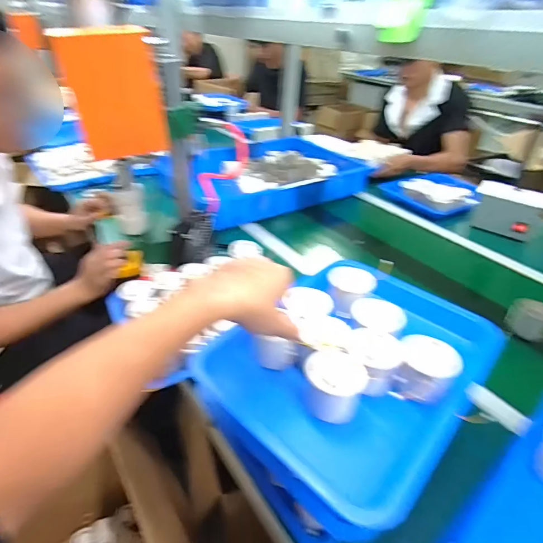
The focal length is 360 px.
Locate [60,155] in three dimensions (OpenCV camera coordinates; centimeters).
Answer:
(-76.6, -42.1, 132.2)

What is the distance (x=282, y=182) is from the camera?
3.686 ft

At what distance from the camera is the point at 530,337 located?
0.691m

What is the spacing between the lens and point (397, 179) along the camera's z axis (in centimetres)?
124.2

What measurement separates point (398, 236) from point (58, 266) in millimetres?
1169

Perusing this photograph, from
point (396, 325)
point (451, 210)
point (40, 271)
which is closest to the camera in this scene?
point (396, 325)

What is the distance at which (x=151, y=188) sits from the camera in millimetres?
824

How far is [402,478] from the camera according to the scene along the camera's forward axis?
13.02 inches

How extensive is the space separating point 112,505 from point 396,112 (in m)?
1.767

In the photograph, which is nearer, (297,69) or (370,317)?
(370,317)

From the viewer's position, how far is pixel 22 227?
2.964 feet

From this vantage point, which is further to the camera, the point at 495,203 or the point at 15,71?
the point at 495,203

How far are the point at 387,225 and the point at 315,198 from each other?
0.272 metres

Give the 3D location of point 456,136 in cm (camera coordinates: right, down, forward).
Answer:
(68.8, -50.3, 135.2)

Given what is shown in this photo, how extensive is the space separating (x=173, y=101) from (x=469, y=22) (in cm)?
53.9

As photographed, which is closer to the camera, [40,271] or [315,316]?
[315,316]

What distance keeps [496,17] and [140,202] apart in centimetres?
70.3

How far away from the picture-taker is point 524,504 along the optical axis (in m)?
0.432

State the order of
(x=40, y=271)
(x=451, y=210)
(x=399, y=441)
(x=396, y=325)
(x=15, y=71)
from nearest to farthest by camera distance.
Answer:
(x=399, y=441), (x=396, y=325), (x=15, y=71), (x=40, y=271), (x=451, y=210)

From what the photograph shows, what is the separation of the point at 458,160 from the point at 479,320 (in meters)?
1.073

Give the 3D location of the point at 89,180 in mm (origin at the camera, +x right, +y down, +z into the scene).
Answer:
(-590, -295, 1177)

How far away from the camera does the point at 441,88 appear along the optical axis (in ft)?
4.697

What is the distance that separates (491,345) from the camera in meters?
0.478
